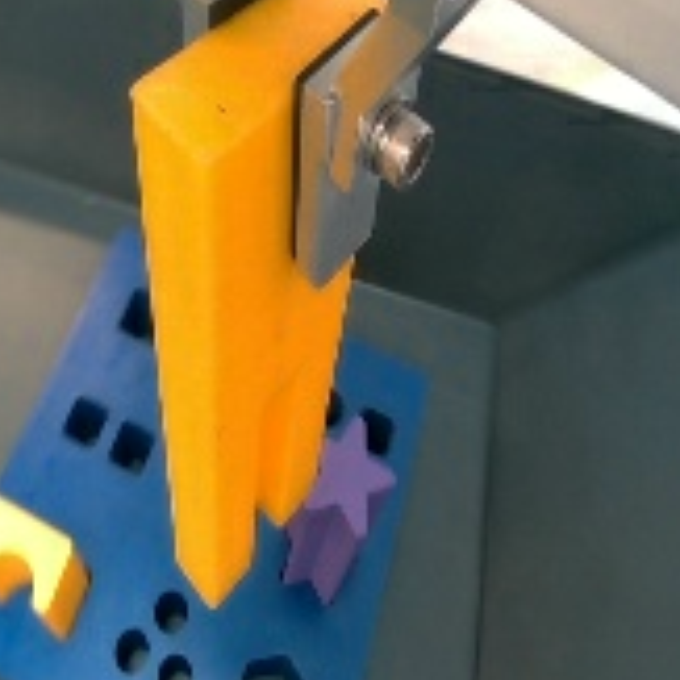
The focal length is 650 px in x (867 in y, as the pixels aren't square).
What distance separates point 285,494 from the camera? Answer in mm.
about 224mm
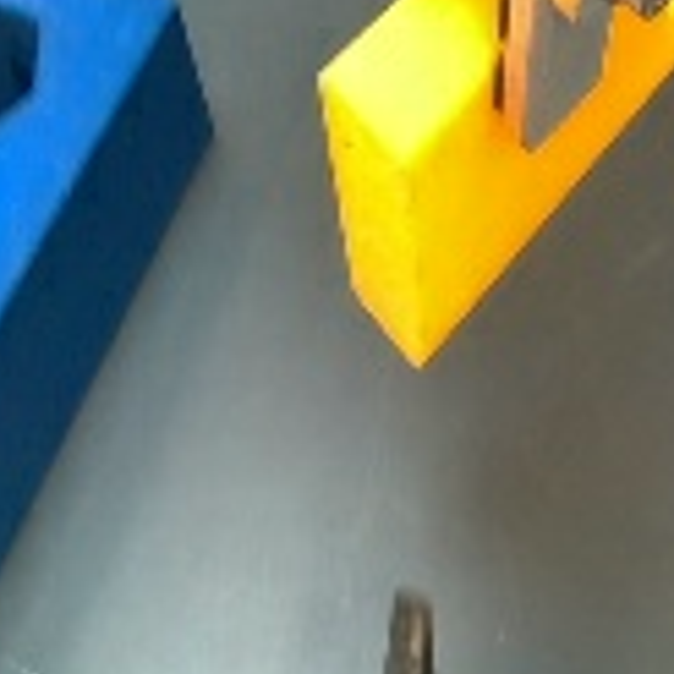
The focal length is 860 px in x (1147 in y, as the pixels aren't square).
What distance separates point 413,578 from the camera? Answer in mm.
about 240mm
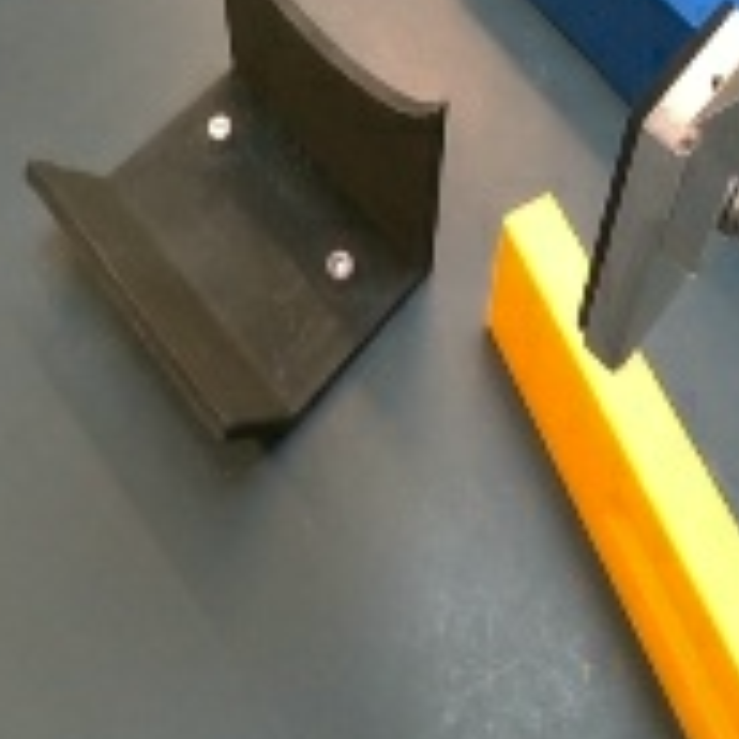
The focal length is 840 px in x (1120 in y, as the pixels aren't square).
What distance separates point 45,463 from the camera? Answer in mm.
about 309mm
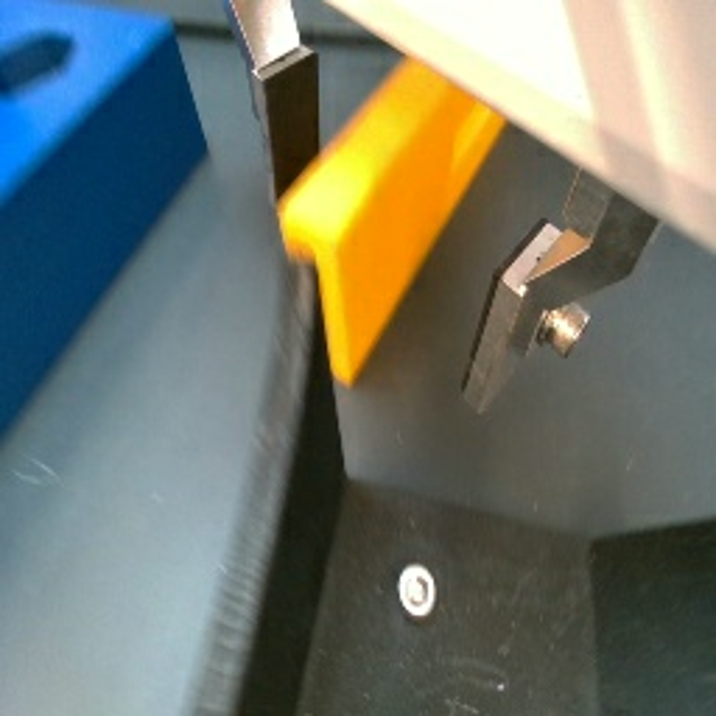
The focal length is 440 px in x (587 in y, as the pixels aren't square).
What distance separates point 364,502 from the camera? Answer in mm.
about 130mm
